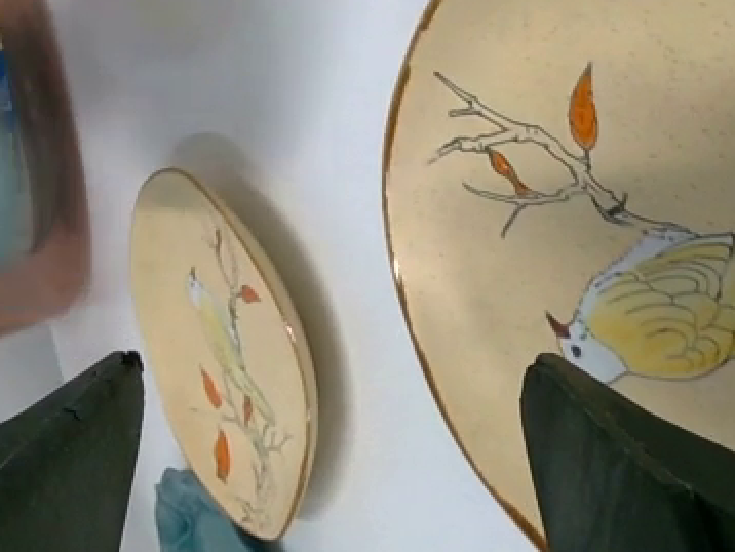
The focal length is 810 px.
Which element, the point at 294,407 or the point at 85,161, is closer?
the point at 294,407

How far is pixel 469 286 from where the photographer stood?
26.1cm

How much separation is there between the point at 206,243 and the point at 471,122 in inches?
8.97

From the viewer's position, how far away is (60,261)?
2.124 feet

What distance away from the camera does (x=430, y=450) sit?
0.326 m

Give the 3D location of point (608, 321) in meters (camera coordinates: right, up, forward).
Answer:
(0.066, -0.012, 0.225)

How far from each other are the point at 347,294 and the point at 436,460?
7.8 cm

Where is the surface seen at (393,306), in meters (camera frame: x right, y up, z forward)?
(0.010, -0.012, 0.323)

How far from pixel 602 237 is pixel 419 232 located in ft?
0.216

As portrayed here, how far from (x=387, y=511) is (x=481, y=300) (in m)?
0.149

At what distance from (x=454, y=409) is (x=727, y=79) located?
13.3 centimetres

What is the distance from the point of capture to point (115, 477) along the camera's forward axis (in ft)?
0.428

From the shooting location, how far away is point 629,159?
0.205 metres

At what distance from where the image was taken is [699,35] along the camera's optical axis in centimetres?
18.2

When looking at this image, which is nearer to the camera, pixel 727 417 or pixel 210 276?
pixel 727 417

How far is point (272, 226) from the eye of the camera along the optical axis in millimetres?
389

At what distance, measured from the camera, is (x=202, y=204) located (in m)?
0.410

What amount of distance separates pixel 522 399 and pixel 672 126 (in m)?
0.084

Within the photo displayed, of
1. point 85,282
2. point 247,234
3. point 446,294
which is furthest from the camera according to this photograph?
point 85,282

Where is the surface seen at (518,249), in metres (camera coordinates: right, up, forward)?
(0.045, 0.008, 0.244)

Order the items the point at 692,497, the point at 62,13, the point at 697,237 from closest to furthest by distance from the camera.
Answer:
the point at 692,497 < the point at 697,237 < the point at 62,13

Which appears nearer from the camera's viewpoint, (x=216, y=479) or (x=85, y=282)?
(x=216, y=479)

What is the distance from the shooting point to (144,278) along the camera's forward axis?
0.490 meters
